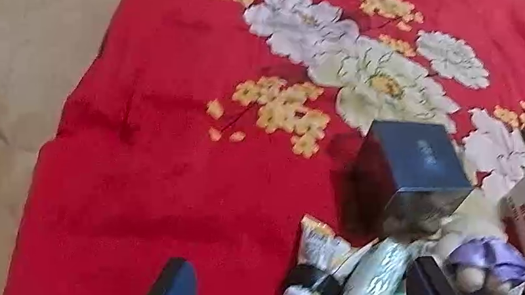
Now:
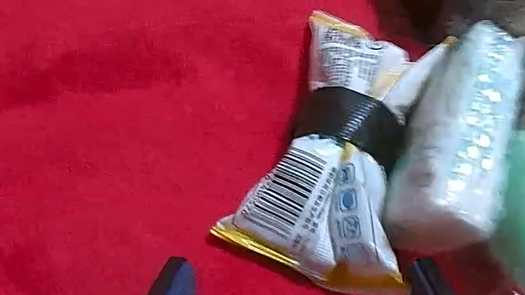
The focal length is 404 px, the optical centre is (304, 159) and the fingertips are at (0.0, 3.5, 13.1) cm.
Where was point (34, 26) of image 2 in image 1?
[140, 188]
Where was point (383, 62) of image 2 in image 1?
[337, 252]
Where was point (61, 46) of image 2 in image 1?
[160, 207]
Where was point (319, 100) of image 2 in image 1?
[301, 270]
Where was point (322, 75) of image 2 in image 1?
[304, 255]
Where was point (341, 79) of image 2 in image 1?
[314, 260]
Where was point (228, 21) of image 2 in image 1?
[258, 217]
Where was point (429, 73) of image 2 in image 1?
[358, 261]
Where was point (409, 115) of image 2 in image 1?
[345, 281]
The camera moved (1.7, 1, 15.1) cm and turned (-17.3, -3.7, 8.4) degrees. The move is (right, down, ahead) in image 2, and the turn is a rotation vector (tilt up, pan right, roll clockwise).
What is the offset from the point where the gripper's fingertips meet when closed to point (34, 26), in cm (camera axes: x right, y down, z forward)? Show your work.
Match in image 1: (140, 188)
Lens distortion: too large to triangulate
Estimated depth ≈ 14.8 cm
Right of the camera ≈ -12.4 cm
Down from the camera ≈ -6.1 cm
Offset = (right, down, depth) - fingertips = (-12.4, -6.1, 14.8) - (0.0, 3.5, 13.1) = (-12.4, -9.6, 1.7) cm
Would the fingertips close on that exact spot? no
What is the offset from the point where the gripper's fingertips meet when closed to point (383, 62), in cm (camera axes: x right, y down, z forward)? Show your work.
Match in image 1: (337, 252)
Lens distortion: too large to triangulate
Estimated depth ≈ 14.5 cm
Right of the camera = (x - centre x) · depth / focal length = (383 - 304) · 14.5 / 404 = 2.8 cm
Down from the camera = (y - centre y) · depth / focal length = (62 - 159) · 14.5 / 404 = -3.5 cm
Offset = (right, down, depth) - fingertips = (2.8, -3.5, 14.5) - (0.0, 3.5, 13.1) = (2.8, -7.0, 1.4) cm
Would the fingertips close on that exact spot? no
